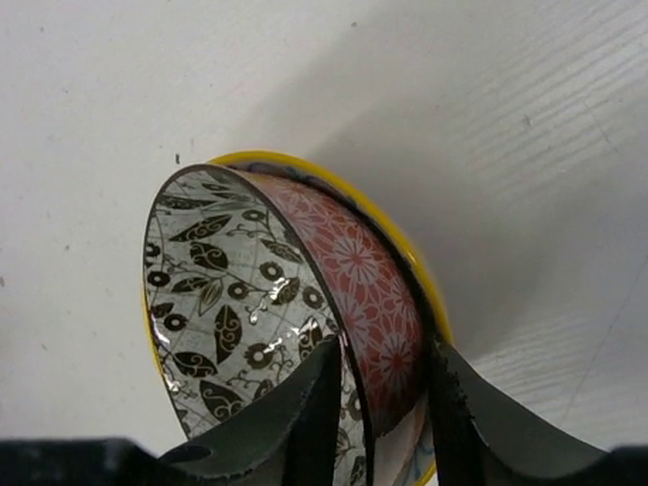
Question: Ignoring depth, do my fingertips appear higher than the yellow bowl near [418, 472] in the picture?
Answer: Yes.

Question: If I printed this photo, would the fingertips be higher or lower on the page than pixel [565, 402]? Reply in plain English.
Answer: The fingertips are higher in the photo.

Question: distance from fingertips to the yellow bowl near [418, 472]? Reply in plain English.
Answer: 4.4 cm, roughly.

